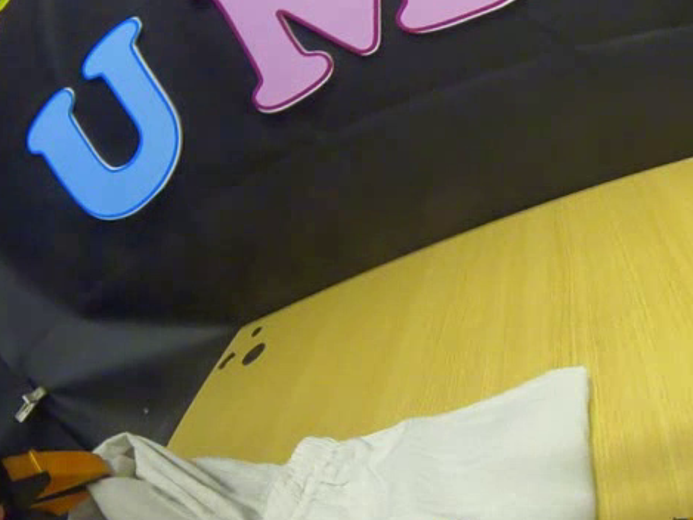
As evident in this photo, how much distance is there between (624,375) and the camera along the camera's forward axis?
0.298 metres

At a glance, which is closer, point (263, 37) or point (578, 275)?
point (578, 275)

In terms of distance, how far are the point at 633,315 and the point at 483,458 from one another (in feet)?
0.649

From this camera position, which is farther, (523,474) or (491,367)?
(491,367)

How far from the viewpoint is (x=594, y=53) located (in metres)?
0.473

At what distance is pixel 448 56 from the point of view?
0.530 m

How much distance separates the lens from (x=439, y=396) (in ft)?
1.381

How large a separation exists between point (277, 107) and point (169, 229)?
0.321 metres

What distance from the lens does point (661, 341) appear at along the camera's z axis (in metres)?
0.302

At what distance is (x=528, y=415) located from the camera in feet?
0.990

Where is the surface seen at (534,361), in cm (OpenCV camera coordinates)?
(16.2, 10.1, 38.1)

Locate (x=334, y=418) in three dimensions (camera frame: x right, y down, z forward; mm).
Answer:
(-22, 194, 503)

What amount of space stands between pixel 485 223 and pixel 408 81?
10.69 inches

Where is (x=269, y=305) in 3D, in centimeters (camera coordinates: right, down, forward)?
(-14.7, 8.8, 88.3)

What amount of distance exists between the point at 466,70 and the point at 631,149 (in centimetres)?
25.7

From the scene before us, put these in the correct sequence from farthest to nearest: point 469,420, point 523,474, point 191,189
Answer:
point 191,189 > point 469,420 > point 523,474

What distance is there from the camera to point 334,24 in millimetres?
533

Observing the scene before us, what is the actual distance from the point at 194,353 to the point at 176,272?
0.696 ft

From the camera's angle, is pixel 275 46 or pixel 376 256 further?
pixel 376 256

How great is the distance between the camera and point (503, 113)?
0.561 meters

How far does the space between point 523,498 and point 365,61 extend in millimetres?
558

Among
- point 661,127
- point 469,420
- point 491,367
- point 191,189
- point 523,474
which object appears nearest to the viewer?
point 523,474

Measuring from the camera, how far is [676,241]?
0.400m
